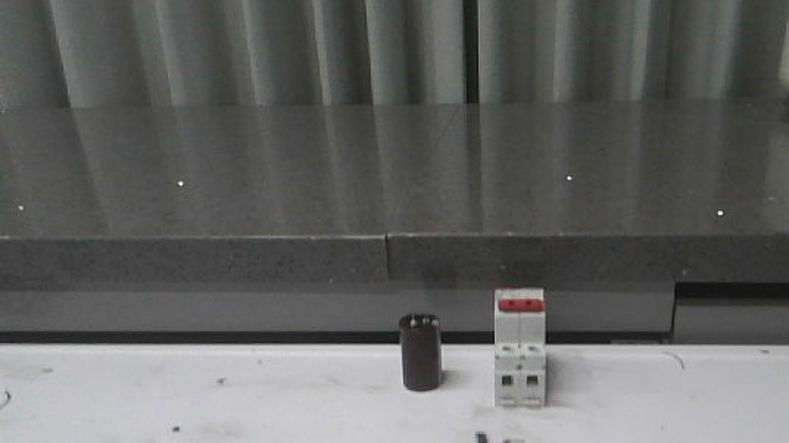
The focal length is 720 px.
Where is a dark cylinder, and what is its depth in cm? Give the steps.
Location: (420, 336)
Edges: (418, 313), (422, 390)
Span in the image = sqrt((422 - 418)^2 + (390 - 313)^2) = 77 px
Actual span: about 5.7 cm
Depth = focal length * actual span / span in the image = 720 * 5.7 / 77 = 53.3 cm
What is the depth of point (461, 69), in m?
1.123
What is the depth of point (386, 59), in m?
1.127
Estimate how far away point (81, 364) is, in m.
0.589
